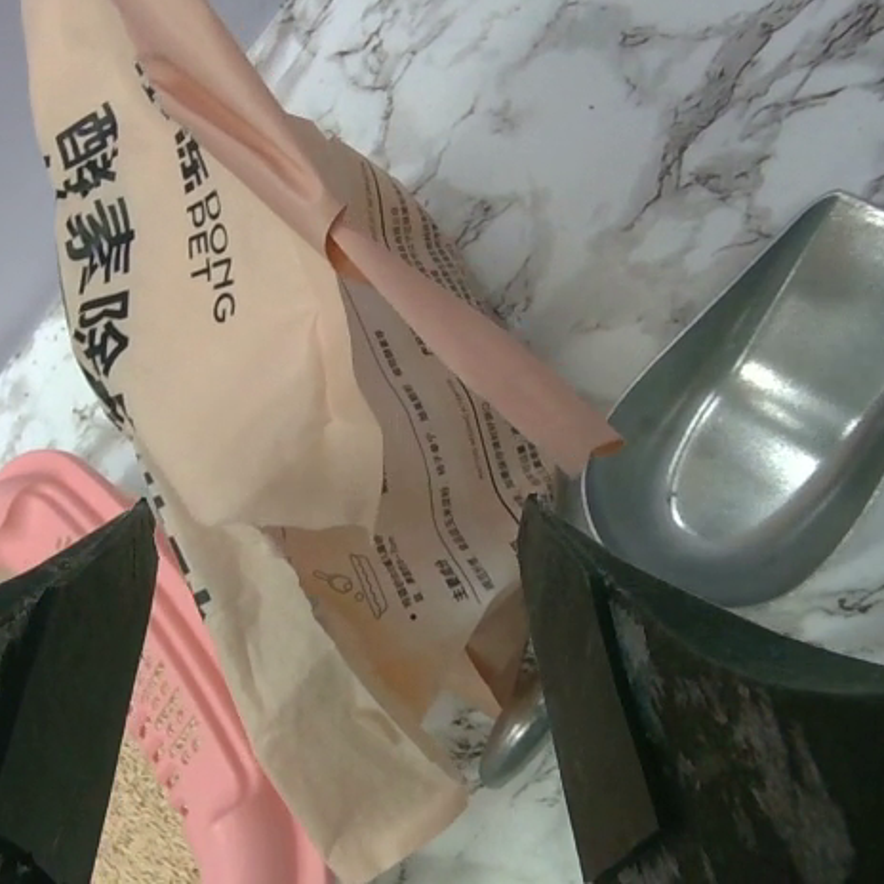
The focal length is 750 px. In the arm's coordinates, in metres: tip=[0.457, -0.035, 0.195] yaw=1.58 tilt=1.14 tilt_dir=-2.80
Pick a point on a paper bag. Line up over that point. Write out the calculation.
Paper bag: at (296, 359)
Where the gripper would land: (369, 530)
Offset right in the picture ≈ -0.013 m
Offset up in the picture ≈ 0.037 m
Picture right, in the arm's axes = (cos(yaw), sin(yaw)) = (cos(1.58), sin(1.58)) = (-0.009, 1.000)
Picture up, in the arm's axes = (-sin(yaw), cos(yaw)) = (-1.000, -0.009)
Move = offset right × picture right + offset up × picture up = -0.013 × (-0.009, 1.000) + 0.037 × (-1.000, -0.009) = (-0.037, -0.013) m
Goal = tip + move = (0.457, -0.035) + (-0.037, -0.013) = (0.420, -0.048) m
Distance to move = √((-0.037)² + (-0.013)²) = 0.039 m
Lined up to begin with (within 0.02 m)? 0.039 ≥ 0.02, so no
